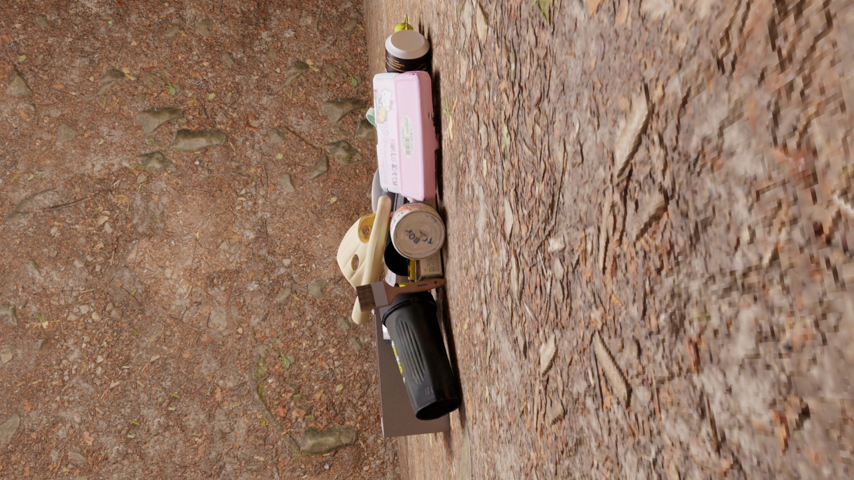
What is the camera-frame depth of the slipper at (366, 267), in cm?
105.0
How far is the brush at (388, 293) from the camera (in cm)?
97.4
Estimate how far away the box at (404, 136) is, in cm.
99.1
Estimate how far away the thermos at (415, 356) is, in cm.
97.7
